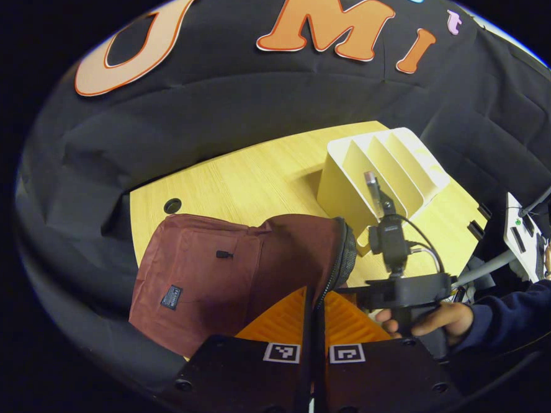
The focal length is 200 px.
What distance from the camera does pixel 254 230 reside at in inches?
14.87

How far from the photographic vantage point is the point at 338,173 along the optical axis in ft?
1.29

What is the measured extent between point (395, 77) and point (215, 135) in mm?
710

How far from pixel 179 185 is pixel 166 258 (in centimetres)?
30.9

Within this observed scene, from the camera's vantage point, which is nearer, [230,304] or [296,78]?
[230,304]

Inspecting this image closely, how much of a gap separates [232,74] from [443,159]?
54.57 inches

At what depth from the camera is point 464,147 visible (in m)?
0.77

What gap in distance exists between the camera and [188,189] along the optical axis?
0.56m

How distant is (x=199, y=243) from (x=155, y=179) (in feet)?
1.24

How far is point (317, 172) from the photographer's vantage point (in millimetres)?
620

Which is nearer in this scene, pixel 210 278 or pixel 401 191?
pixel 210 278

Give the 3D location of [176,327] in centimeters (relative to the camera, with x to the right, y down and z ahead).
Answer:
(-18.7, 23.2, 25.6)

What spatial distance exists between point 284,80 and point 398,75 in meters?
0.49

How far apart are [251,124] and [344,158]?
302 mm

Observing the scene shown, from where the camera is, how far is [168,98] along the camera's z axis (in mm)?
357

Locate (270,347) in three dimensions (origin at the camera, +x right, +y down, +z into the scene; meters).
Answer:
(-0.005, 0.066, 0.063)

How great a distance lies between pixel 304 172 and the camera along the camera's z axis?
0.62m

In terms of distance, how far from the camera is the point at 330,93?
54.0 cm

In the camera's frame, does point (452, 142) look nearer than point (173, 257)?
No

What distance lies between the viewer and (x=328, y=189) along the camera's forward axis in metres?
0.47

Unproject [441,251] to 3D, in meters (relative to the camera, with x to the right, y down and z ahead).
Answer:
(0.497, 0.156, 0.433)

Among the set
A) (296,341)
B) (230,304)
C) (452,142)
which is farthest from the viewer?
(452,142)

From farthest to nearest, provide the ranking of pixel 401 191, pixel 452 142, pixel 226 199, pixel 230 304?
pixel 452 142 > pixel 226 199 > pixel 401 191 > pixel 230 304
